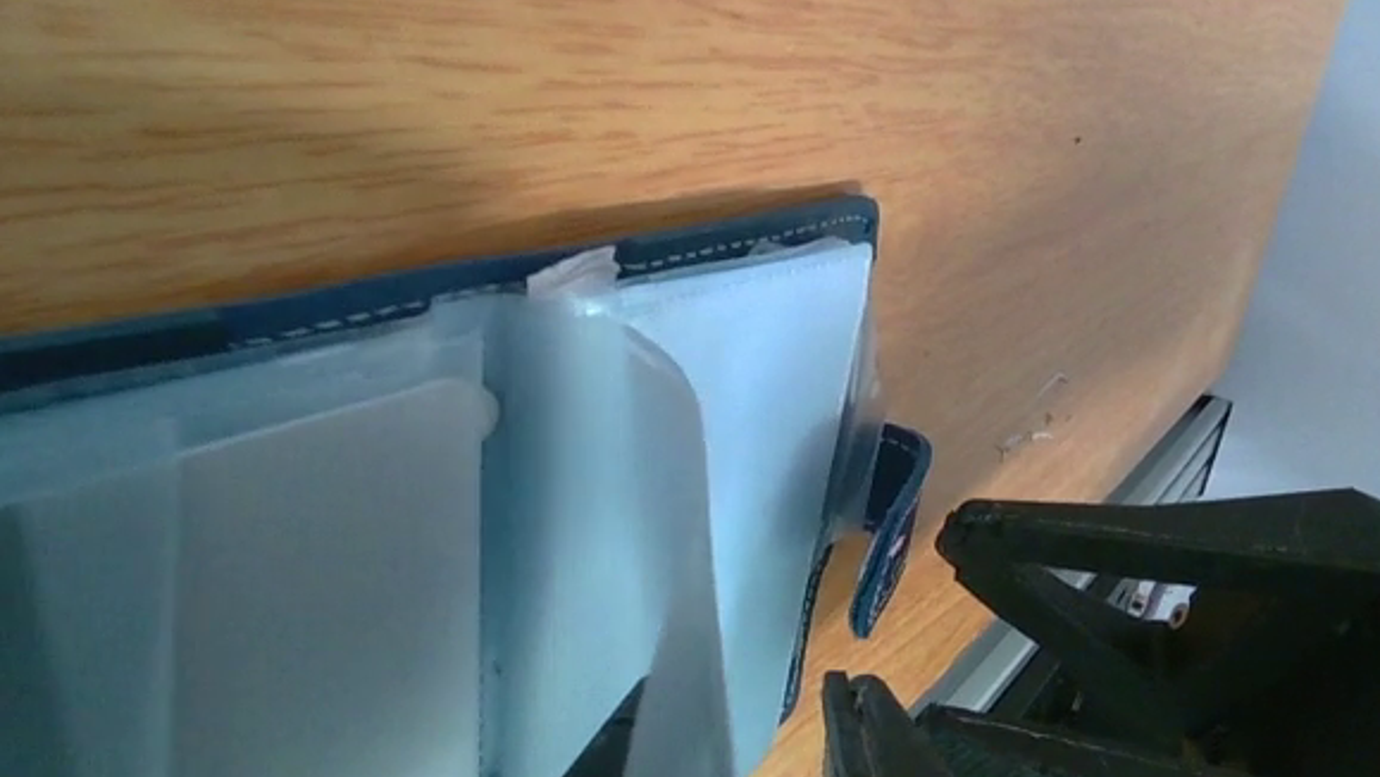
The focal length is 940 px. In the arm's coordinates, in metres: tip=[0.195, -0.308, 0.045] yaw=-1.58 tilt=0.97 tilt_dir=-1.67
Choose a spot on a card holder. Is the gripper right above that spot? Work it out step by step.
Card holder: at (330, 449)
Where the gripper would land: (628, 650)
Error right in the image ~ -0.023 m
Error up in the image ~ 0.036 m
Image right, in the arm's axes = (cos(yaw), sin(yaw)) = (cos(-1.58), sin(-1.58)) = (-0.009, -1.000)
Image up, in the arm's axes = (-sin(yaw), cos(yaw)) = (1.000, -0.009)
Move = error right * image right + error up * image up = -0.023 * (-0.009, -1.000) + 0.036 * (1.000, -0.009) = (0.036, 0.023) m
Goal = tip + move = (0.195, -0.308) + (0.036, 0.023) = (0.231, -0.285) m
Distance to move = sqrt(0.036**2 + 0.023**2) = 0.043 m
Lined up (within 0.02 m)? 0.043 >= 0.02, so no
